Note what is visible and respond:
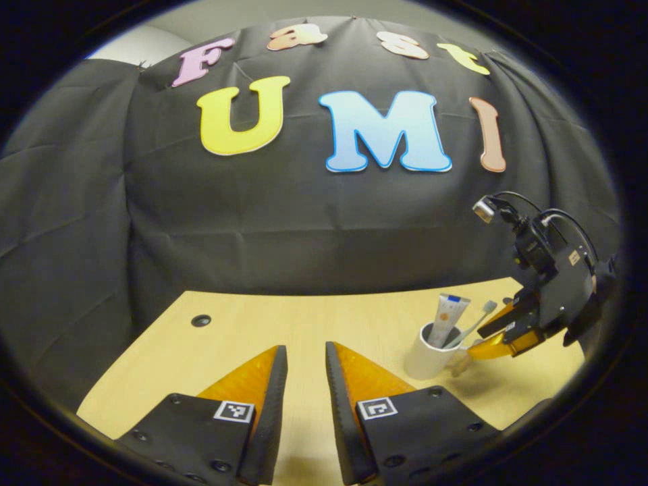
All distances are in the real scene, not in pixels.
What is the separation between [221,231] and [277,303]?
0.353 meters

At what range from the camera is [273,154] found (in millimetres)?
634

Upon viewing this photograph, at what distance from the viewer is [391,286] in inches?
30.80

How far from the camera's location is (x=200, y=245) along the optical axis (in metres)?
0.730

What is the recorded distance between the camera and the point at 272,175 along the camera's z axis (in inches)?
25.87

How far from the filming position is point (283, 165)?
647mm

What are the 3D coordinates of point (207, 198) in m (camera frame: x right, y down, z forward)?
(-0.410, -0.184, 0.675)

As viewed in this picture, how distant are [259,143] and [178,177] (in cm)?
34.7

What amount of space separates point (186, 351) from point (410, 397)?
0.558 meters

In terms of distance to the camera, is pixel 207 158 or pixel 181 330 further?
pixel 207 158

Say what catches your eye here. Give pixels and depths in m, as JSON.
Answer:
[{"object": "desktop", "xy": [274, 324], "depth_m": 0.543}, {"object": "cup", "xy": [428, 356], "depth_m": 0.303}]

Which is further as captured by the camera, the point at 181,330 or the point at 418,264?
the point at 418,264

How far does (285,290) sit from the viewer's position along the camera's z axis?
2.583 feet

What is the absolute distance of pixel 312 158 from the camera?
64.2cm

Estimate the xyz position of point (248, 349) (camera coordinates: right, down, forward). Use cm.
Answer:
(-17.7, 29.3, 44.0)

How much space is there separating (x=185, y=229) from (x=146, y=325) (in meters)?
0.800

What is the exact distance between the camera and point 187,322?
51.7 centimetres
